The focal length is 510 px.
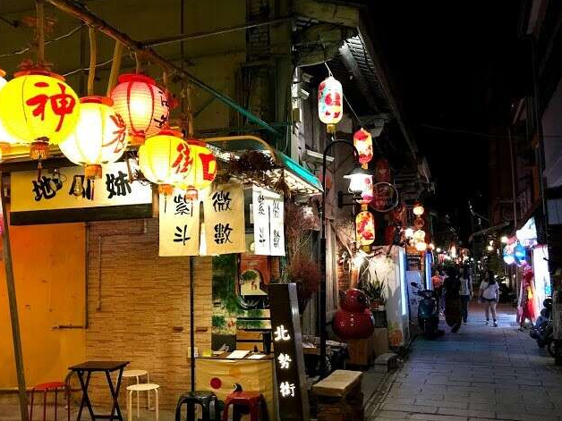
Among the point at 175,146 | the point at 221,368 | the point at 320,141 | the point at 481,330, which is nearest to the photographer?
the point at 175,146

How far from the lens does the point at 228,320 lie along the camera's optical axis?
427 inches

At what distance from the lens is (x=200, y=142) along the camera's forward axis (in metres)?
8.21

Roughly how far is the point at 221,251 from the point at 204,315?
2154 millimetres

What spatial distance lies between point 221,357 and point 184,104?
4.49 m

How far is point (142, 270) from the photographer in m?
11.5

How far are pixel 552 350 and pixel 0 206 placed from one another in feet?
52.1

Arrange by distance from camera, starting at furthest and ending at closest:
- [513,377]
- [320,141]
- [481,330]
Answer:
[481,330] → [320,141] → [513,377]

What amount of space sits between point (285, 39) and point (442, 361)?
1084 cm

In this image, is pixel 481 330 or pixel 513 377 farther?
pixel 481 330

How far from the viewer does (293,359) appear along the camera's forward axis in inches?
330

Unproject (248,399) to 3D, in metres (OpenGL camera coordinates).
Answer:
(-0.54, -3.11, -8.22)

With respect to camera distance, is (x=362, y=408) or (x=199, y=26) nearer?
(x=362, y=408)

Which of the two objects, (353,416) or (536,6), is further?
(536,6)

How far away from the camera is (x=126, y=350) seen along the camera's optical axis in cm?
1140

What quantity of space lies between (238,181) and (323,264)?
7.84ft

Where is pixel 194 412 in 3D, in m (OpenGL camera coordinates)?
(-1.50, -3.51, -8.71)

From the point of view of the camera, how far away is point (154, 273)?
1147 cm

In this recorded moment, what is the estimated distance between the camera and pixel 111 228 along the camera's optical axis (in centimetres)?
1178

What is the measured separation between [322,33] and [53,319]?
9296mm

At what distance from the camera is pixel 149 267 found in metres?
11.5

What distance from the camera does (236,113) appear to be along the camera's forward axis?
471 inches

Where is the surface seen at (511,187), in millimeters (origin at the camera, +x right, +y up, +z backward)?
(18833, 1896, -41320)
